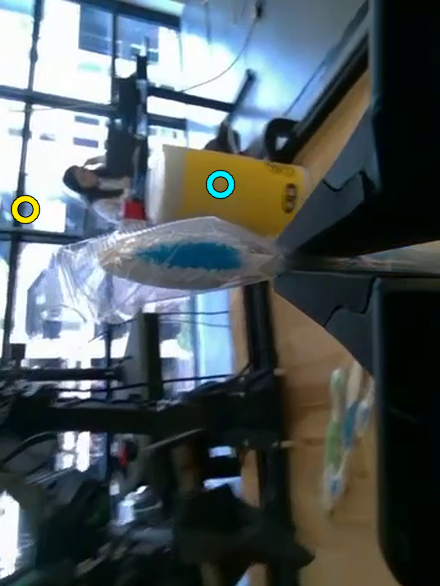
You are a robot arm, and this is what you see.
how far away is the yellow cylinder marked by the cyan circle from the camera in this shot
50.6 cm
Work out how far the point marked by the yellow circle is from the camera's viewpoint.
342.0 cm
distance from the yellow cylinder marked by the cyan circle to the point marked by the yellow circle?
341.8 cm
